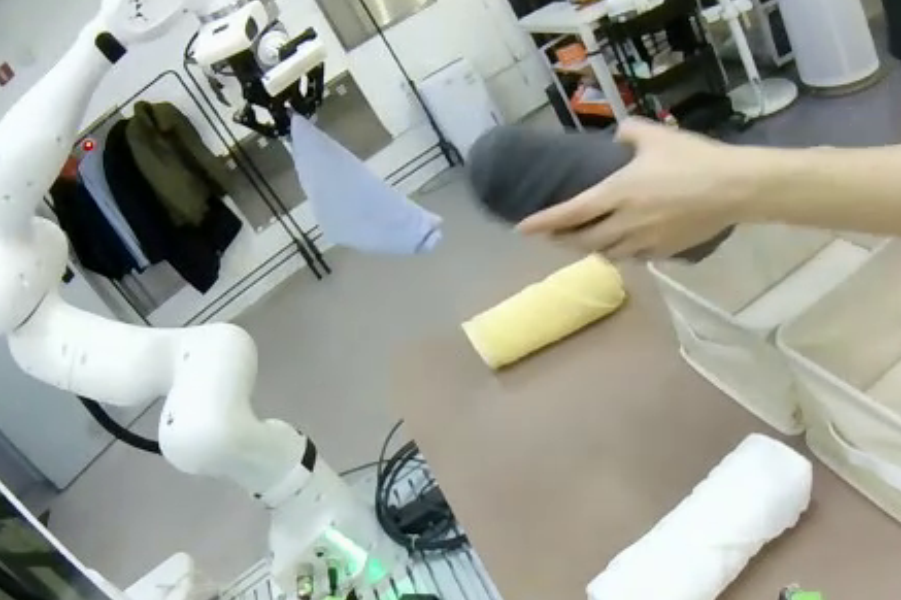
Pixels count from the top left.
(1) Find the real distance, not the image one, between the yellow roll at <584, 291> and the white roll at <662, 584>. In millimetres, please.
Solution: It's about 478 mm.
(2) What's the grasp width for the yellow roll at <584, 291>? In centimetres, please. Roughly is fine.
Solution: 8 cm, roughly.
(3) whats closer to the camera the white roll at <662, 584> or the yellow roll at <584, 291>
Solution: Looks like the white roll.
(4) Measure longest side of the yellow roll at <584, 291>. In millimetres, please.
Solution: Looks like 211 mm.
